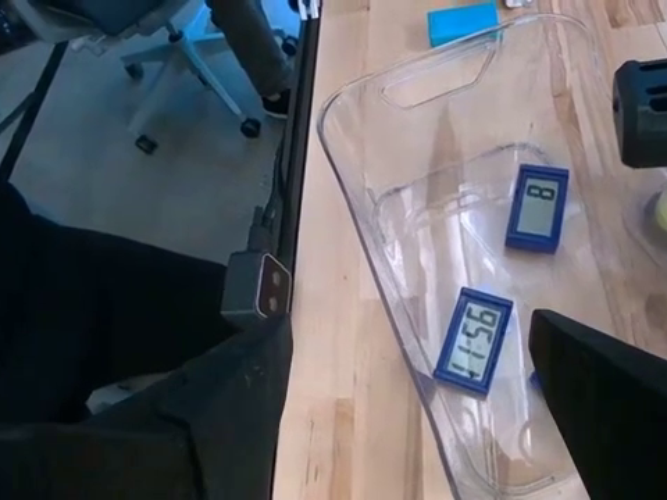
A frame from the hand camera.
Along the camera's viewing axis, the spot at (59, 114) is 76.2 in out.
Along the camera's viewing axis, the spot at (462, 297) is 11.5 in out.
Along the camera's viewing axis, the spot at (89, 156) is 69.7 in out.
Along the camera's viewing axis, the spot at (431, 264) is 12.8 in out.
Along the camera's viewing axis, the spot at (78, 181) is 68.0 in out.
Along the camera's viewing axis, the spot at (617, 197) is 12.2 in out.
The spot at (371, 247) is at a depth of 13.5 in.
